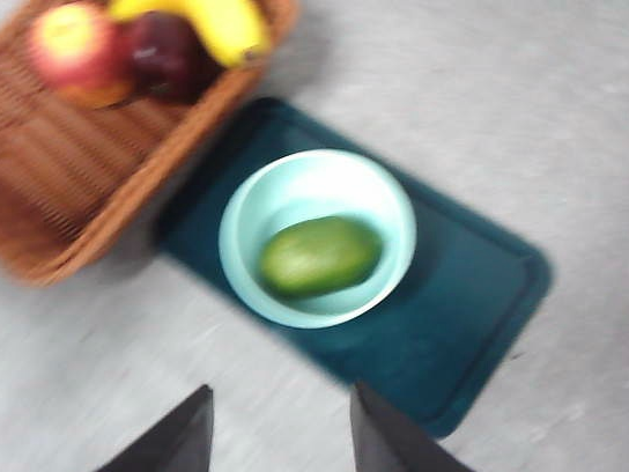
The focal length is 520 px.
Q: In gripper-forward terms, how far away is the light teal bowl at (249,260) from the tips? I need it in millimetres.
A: Still 236 millimetres.
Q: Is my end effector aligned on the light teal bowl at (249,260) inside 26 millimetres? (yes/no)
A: no
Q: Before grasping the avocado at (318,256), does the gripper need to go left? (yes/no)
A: no
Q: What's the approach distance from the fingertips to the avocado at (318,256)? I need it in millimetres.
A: Still 213 millimetres.
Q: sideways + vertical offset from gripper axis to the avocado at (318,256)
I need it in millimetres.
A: Move 25 millimetres right and 37 millimetres down.
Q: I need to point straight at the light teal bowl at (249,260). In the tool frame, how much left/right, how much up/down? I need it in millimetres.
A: It's 22 millimetres left and 48 millimetres down.
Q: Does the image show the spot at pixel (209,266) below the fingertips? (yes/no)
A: No.
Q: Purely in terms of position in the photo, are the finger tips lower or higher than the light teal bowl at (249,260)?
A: The finger tips are lower in the photo.
